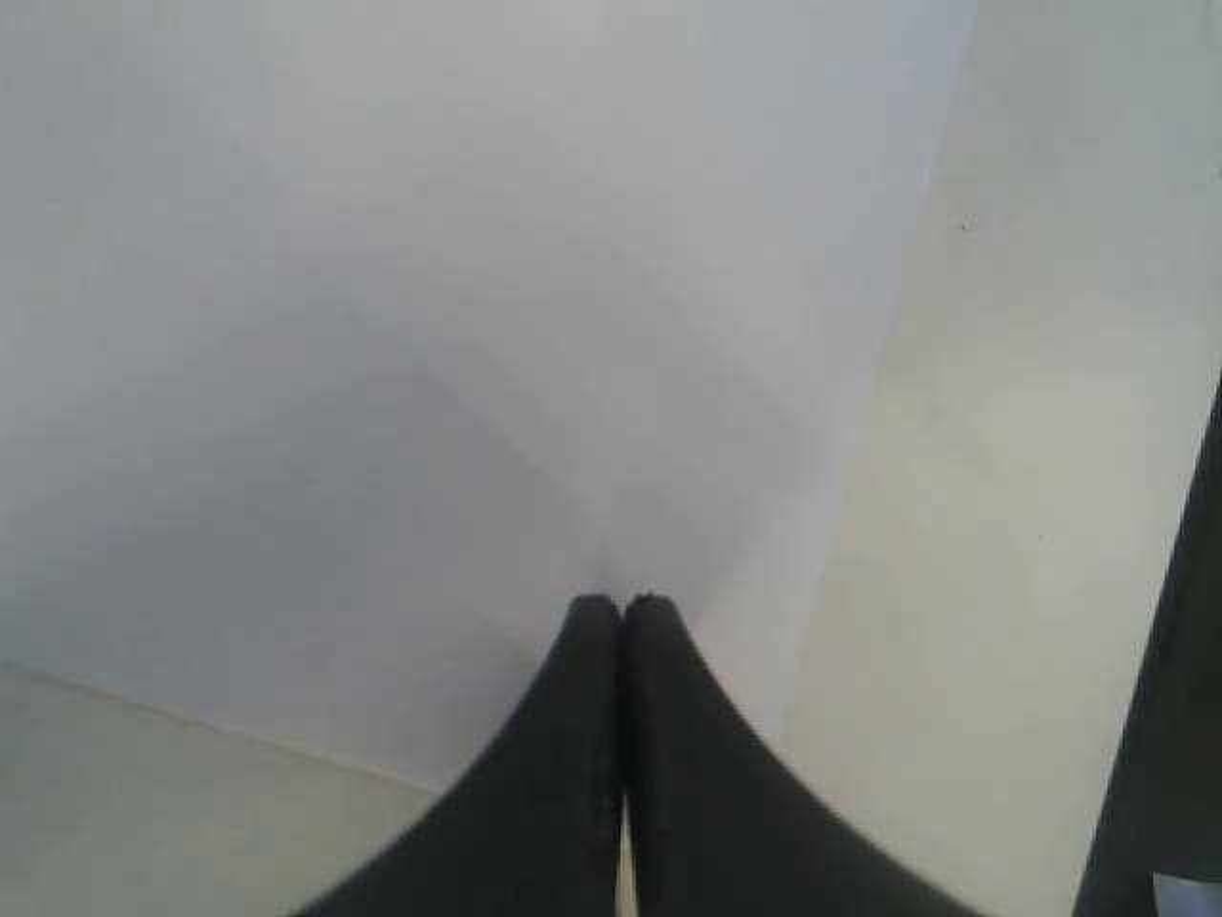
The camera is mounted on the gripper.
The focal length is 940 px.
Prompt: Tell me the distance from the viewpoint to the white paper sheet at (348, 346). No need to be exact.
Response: 12 centimetres

